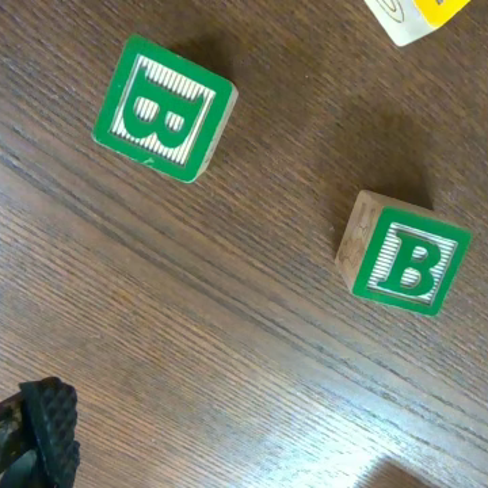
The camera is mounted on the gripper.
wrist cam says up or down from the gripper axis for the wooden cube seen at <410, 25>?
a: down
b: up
b: up
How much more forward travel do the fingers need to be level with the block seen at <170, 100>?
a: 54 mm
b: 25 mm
a: 54 mm
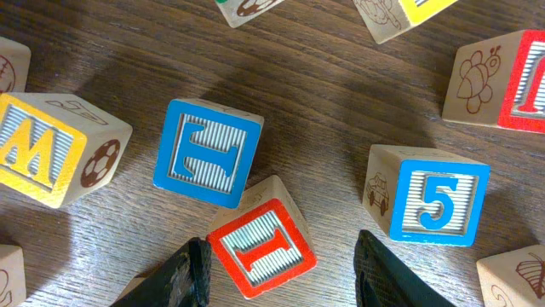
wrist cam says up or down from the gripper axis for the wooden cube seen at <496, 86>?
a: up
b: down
a: up
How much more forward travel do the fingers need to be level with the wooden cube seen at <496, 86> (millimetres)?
20 mm
